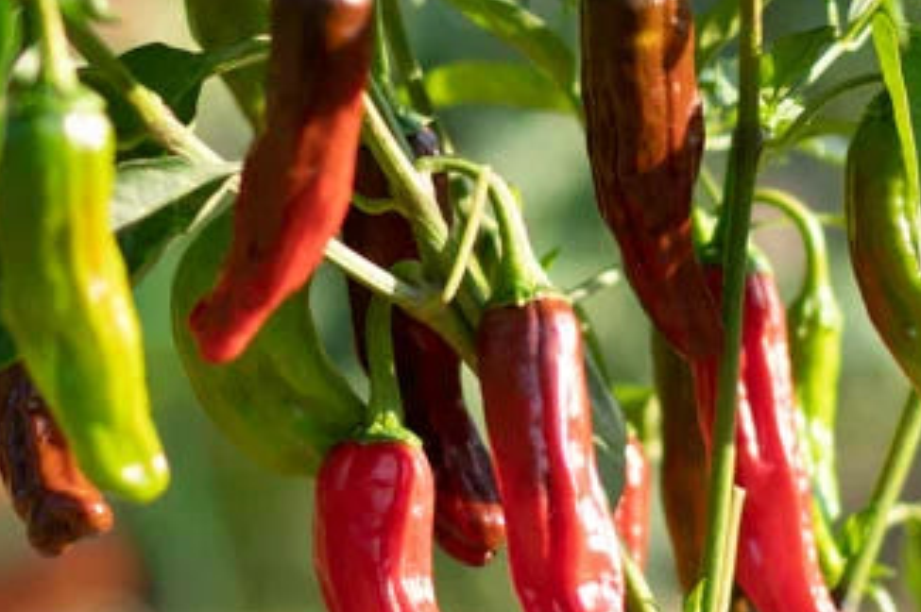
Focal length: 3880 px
How far away from the viewer does the green chili pepper located at (x=75, y=284) sit? Tell me briefly.
Looks like 28.1 inches.
what depth is pixel (x=443, y=245) at
Tell me briefly.
Roughly 31.2 inches.
Tell me if pixel (x=760, y=454) is beyond 20 inches from the camera.
yep
Does pixel (x=845, y=553) fall at a range of less than 40 inches from the camera?
yep
What is the depth value of pixel (x=525, y=378)? Tell me briefly.
30.6 inches, roughly.
Between the green chili pepper located at (x=75, y=284) and pixel (x=443, y=245), what's the distance? Tell me briefly.
Around 4.1 inches.
